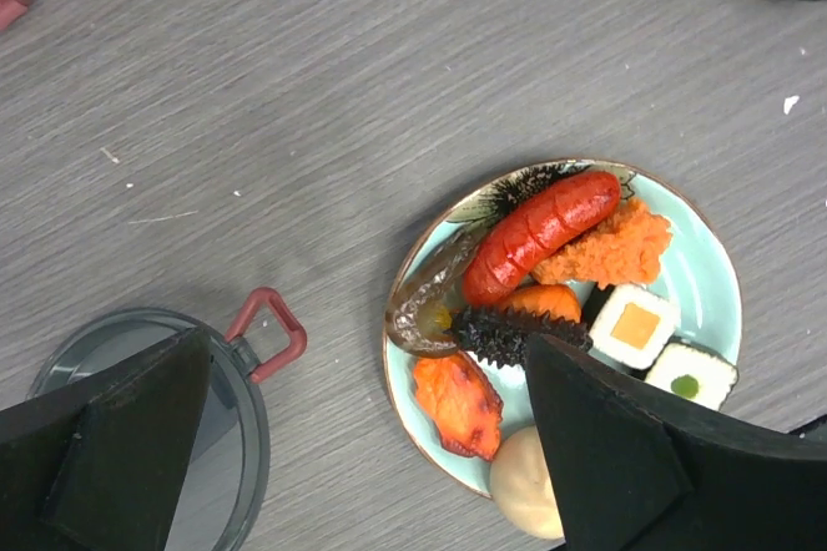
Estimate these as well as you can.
> Distance, the table at x=222, y=162 to the pale green plate at x=709, y=274?
[A] 152.0 cm [B] 26.9 cm [C] 48.0 cm [D] 85.4 cm
B
> distance camera the dark top lid at x=237, y=405
[A] 25.4 cm [B] 16.7 cm [C] 38.8 cm
A
> Tell me the width of the food at x=540, y=231 in the real world. (Unit: cm)
2.9 cm
